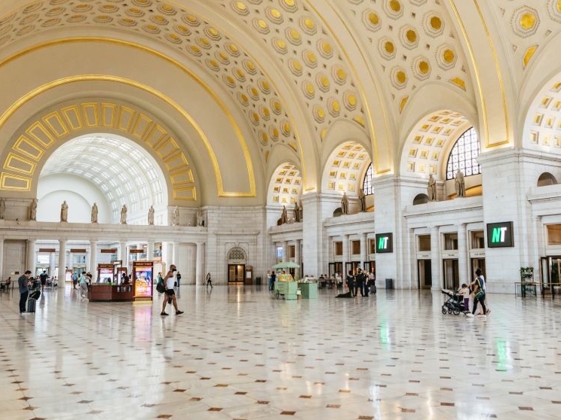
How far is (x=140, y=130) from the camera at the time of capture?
40.5 meters

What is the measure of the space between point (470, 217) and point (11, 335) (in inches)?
830

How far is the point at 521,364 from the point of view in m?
7.35

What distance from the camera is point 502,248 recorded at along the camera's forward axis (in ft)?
77.1

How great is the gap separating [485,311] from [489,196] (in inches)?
452

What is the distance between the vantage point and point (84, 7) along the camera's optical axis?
104ft

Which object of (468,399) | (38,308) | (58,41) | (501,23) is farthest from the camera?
(58,41)

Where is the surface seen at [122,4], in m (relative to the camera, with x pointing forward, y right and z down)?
(32.28, -9.12, -11.87)

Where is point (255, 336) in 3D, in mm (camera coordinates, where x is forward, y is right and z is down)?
(10620, -461, 2393)

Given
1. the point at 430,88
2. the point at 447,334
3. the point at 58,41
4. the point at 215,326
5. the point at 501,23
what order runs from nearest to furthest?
the point at 447,334 → the point at 215,326 → the point at 501,23 → the point at 430,88 → the point at 58,41

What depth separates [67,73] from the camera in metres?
35.8

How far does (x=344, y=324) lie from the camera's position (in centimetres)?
1247

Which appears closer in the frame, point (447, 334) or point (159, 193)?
point (447, 334)

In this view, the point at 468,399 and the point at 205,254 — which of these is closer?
the point at 468,399

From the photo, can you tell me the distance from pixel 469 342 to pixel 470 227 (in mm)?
18400

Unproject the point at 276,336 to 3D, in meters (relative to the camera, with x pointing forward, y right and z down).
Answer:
(10.57, -0.08, 2.38)

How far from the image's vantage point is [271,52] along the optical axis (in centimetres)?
3344

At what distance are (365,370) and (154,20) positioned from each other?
104 feet

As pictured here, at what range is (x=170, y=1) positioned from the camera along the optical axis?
103ft

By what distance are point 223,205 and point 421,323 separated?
29642 millimetres

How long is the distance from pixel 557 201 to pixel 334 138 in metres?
14.8

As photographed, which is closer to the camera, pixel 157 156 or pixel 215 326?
pixel 215 326

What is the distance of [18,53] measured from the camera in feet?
109
